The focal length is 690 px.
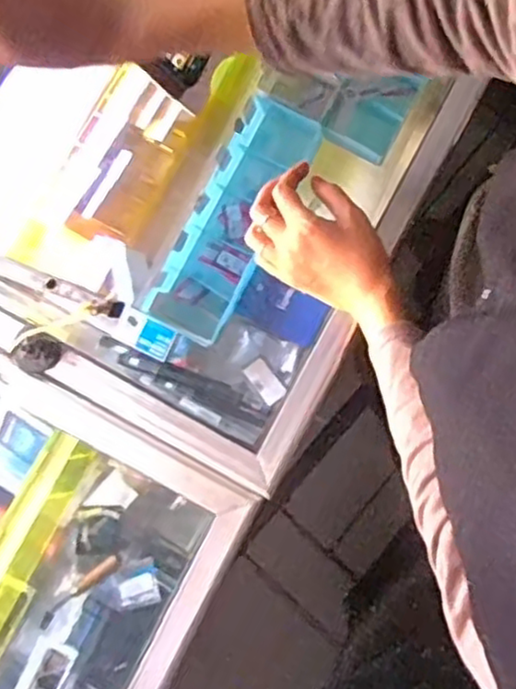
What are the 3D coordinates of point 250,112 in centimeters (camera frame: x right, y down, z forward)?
(-0.7, -25.6, 72.2)

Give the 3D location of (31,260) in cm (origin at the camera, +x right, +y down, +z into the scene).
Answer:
(-29.7, -12.3, 95.5)

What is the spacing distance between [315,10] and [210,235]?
41.7 centimetres

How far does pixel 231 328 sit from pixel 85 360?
0.323 meters

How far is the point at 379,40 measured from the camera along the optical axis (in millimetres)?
367

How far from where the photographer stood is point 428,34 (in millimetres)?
355

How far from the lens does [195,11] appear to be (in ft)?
1.297

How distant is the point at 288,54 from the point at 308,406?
343 mm

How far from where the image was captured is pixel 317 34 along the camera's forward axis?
373mm

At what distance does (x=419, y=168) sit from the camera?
0.644m

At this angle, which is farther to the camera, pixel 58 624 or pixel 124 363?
pixel 58 624

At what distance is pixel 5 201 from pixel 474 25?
823 mm

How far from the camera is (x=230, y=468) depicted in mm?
613

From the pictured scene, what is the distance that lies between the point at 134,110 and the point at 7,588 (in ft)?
1.894

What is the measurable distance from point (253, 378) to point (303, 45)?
42.0cm

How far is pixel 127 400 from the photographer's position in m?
0.634

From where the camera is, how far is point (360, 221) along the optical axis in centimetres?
56.1

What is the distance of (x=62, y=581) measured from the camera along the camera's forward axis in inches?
37.35

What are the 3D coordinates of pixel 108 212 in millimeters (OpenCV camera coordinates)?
(-197, -185, 934)
